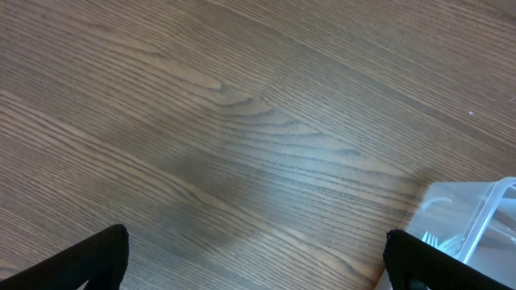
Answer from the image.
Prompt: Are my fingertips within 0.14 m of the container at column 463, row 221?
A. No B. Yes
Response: A

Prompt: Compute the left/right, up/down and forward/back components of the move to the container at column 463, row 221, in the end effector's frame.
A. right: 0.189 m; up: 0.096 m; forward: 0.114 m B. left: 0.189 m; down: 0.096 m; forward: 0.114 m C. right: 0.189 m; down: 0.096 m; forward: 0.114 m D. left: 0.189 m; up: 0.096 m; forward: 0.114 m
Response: C

